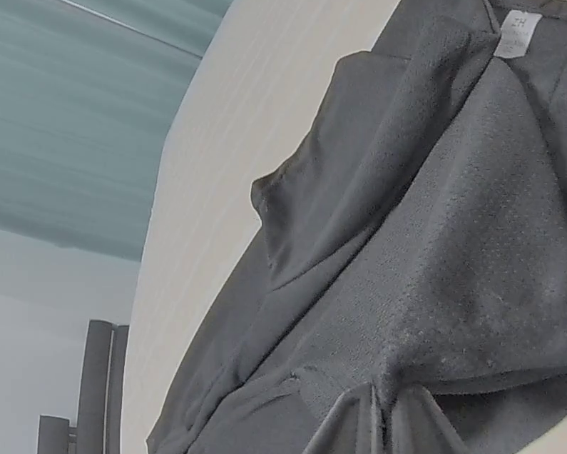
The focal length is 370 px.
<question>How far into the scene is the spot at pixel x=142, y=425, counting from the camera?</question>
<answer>around 664mm</answer>
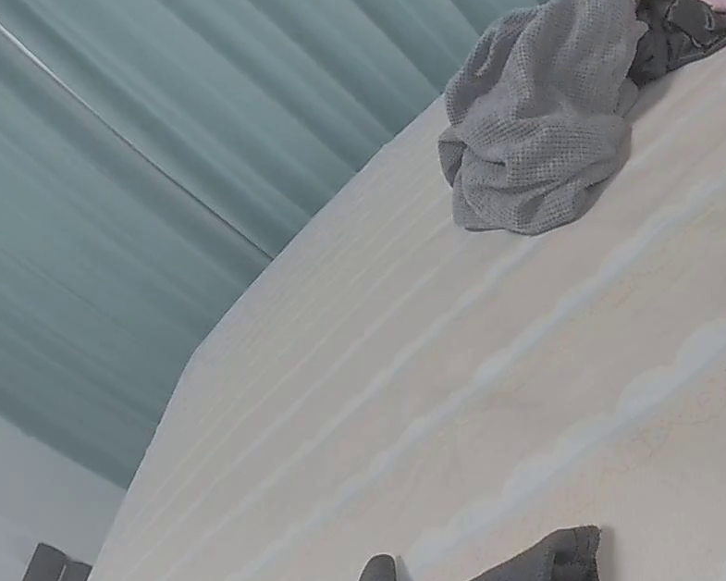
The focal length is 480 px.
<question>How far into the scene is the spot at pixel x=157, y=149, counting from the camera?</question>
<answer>around 1614mm</answer>
